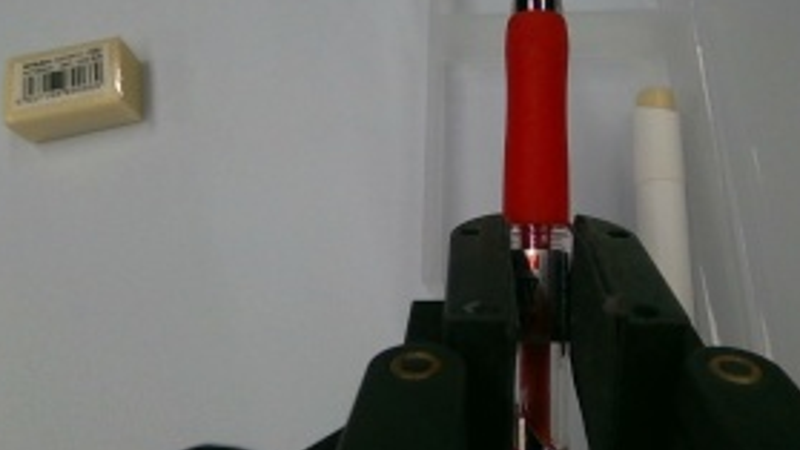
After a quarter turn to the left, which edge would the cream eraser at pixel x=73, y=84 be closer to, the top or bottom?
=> bottom
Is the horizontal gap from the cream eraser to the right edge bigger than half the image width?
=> yes
